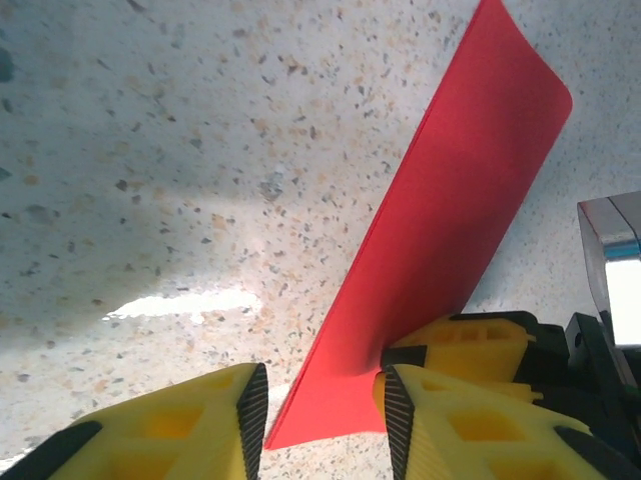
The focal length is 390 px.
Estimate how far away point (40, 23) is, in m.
0.070
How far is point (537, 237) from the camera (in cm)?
24.9
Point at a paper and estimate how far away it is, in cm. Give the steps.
Position in the image: (451, 200)
Edges: (339, 435), (530, 46)
Apparent span = sqrt((530 - 339)^2 + (435 - 46)^2) = 433 px
Physical span: about 19.9 cm
Depth = focal length * physical span / apparent span = 390 * 19.9 / 433 = 17.9 cm
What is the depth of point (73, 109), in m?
0.078
